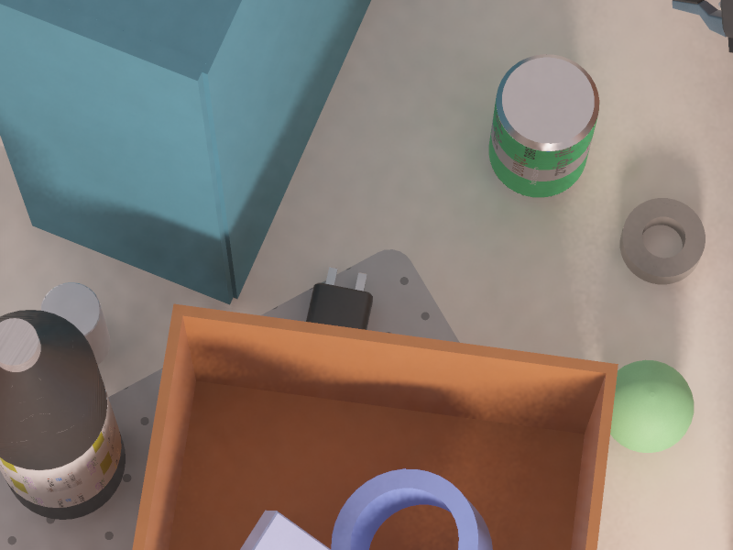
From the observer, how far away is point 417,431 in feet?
6.318

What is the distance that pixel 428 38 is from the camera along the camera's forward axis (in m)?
2.023

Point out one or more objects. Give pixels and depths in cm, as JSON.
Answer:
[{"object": "can", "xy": [542, 126], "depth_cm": 188.5}, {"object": "ball", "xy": [650, 406], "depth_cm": 187.0}]

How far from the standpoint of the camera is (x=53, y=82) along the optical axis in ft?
5.385

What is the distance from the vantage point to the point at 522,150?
189.6 centimetres

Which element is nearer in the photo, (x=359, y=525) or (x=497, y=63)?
(x=359, y=525)

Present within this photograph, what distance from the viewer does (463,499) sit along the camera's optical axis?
180.1 cm

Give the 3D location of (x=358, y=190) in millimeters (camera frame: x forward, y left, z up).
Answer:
(1986, 6, 63)

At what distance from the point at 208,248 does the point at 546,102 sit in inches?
10.40

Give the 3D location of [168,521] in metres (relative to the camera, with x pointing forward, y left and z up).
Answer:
(1.867, 0.140, -0.173)

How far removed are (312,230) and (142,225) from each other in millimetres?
168

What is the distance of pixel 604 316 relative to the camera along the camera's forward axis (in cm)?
195.8

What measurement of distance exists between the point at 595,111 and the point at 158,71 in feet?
1.472

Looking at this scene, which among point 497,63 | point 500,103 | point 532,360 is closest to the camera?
point 532,360

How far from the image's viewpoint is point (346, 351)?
1.804 metres

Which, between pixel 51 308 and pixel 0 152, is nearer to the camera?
pixel 51 308

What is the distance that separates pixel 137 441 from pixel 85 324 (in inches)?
4.26

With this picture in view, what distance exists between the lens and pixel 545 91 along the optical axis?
1.893 metres
